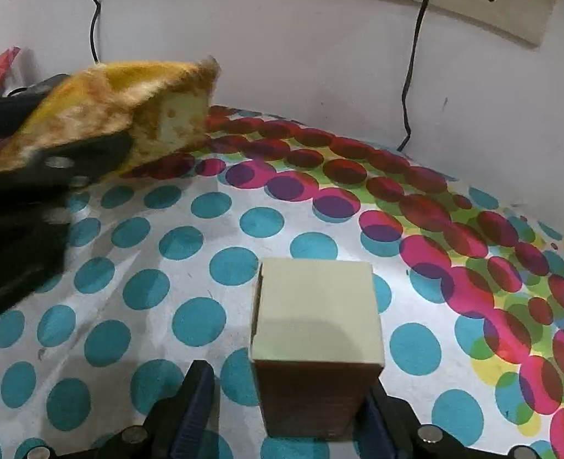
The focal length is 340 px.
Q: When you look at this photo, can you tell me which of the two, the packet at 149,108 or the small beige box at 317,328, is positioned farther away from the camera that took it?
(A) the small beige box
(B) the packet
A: B
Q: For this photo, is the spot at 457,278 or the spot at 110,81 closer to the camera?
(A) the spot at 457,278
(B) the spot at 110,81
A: B
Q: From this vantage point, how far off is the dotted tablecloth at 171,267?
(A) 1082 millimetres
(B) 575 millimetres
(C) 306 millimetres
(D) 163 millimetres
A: D
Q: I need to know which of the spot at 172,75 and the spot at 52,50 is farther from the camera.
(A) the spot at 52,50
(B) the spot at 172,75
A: A
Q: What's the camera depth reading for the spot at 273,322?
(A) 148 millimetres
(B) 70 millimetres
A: B
